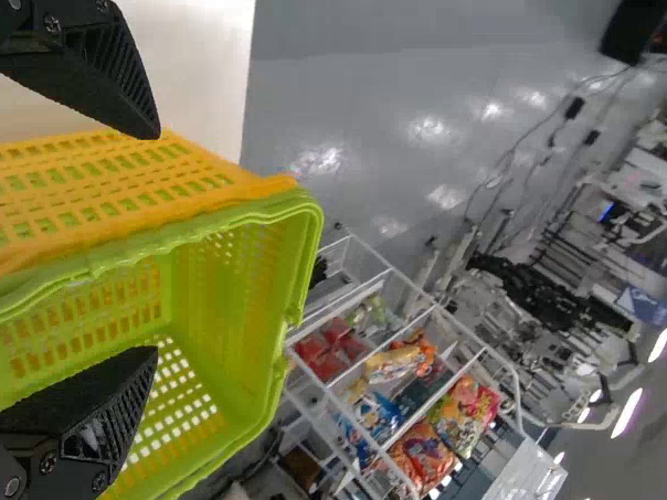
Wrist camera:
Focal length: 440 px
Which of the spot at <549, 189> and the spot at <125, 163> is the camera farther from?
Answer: Between the spot at <549, 189> and the spot at <125, 163>, the one lying at greater depth is the spot at <549, 189>.
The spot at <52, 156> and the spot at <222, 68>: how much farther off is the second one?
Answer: The offset in depth of the spot at <222, 68> relative to the spot at <52, 156> is 11.9 centimeters.
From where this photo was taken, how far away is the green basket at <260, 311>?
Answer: In camera coordinates, the green basket at <260, 311> has a depth of 41.9 centimeters.
